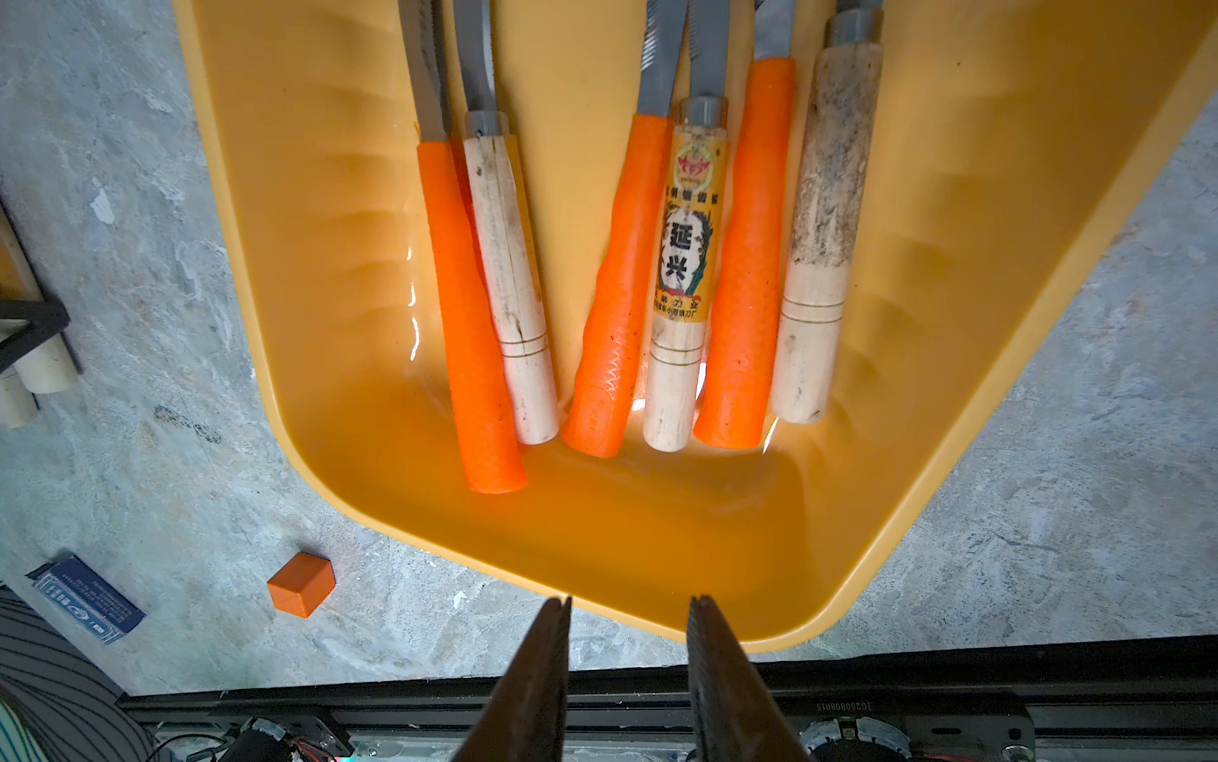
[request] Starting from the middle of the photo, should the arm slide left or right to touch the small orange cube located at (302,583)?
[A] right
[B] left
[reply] [B]
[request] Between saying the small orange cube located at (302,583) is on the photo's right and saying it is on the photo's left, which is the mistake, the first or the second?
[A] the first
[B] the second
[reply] [A]
